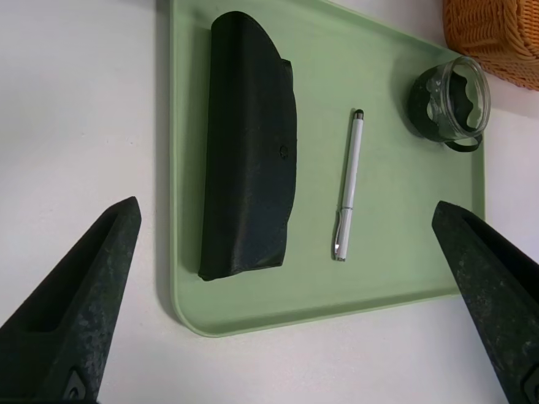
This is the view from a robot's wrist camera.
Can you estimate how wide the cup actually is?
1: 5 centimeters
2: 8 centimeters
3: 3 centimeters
2

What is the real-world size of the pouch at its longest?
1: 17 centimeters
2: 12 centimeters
1

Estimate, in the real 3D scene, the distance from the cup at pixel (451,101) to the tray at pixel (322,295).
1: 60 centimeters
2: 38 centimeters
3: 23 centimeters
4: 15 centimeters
3

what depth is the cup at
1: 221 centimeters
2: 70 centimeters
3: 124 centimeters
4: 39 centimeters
4

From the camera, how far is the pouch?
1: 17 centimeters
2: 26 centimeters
2

